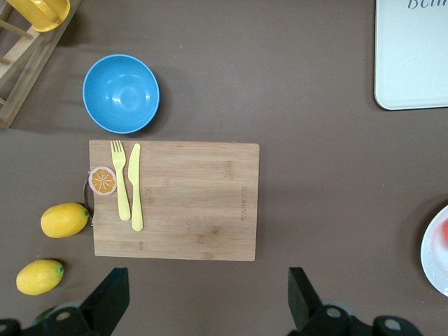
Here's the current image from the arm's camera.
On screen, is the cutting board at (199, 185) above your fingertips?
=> Yes
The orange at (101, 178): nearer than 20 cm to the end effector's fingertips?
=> No
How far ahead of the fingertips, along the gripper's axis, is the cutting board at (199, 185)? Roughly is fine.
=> Around 37 cm
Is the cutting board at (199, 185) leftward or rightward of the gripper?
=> Left
